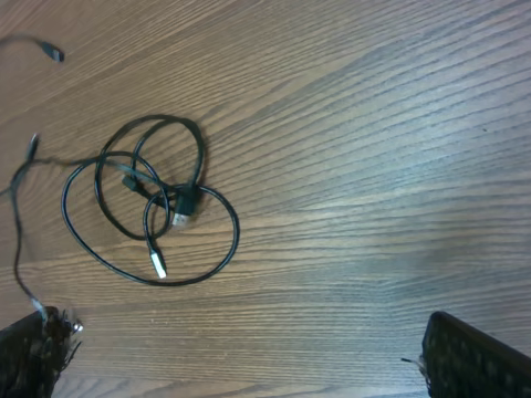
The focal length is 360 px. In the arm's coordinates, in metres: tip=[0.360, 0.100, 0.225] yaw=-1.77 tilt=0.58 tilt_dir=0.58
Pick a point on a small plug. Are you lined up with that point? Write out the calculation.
Small plug: pixel (157, 258)
Spot straight below the gripper: (366, 231)
Error right in the picture ≈ -0.225 m
Error up in the picture ≈ -0.042 m
Picture right, in the arm's axes = (cos(yaw), sin(yaw)) = (cos(-1.77), sin(-1.77)) = (-0.198, -0.980)
Picture up, in the arm's axes = (-sin(yaw), cos(yaw)) = (0.980, -0.198)
Move = error right · picture right + error up · picture up = -0.225 · (-0.198, -0.980) + (-0.042) · (0.980, -0.198) = (0.003, 0.229) m
New position = tip + move = (0.360, 0.100) + (0.003, 0.229) = (0.363, 0.329) m
Distance to move = √(0.003² + 0.229²) = 0.229 m
Lined up (within 0.02 m)? 0.229 ≥ 0.02, so no
